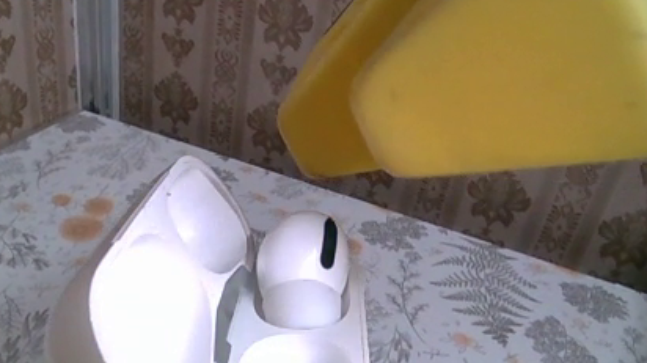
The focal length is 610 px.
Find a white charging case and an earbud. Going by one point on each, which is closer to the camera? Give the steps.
White charging case: pixel (162, 348), depth ≈ 7.0 cm
Earbud: pixel (302, 269), depth ≈ 9.3 cm
Depths: 7.0 < 9.3
Closer: white charging case
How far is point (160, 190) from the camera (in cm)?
9.0
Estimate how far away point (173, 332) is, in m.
0.073
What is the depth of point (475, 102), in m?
0.075
